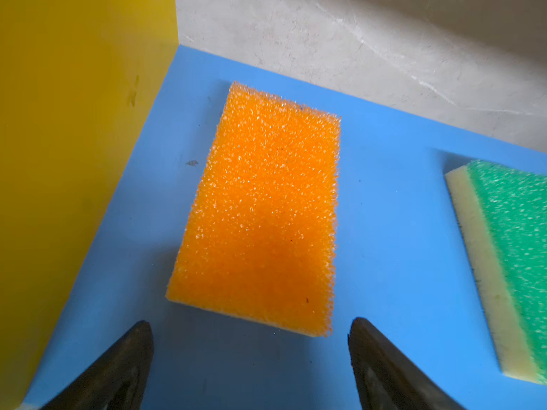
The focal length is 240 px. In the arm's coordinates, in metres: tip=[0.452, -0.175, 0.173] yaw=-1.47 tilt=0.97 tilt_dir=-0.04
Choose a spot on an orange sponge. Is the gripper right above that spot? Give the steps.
Orange sponge: pixel (261, 209)
Going straight down, the gripper lands at: (246, 336)
Offset right in the picture ≈ 0.002 m
Offset up in the picture ≈ 0.050 m
Picture right, in the arm's axes = (cos(yaw), sin(yaw)) = (cos(-1.47), sin(-1.47)) = (0.101, -0.995)
Picture up, in the arm's axes = (-sin(yaw), cos(yaw)) = (0.995, 0.101)
Move = offset right × picture right + offset up × picture up = 0.002 × (0.101, -0.995) + 0.050 × (0.995, 0.101) = (0.050, 0.003) m
New position = tip + move = (0.452, -0.175) + (0.050, 0.003) = (0.502, -0.172) m
Distance to move = √(0.050² + 0.003²) = 0.050 m
Lined up (within 0.02 m)? 0.050 ≥ 0.02, so no
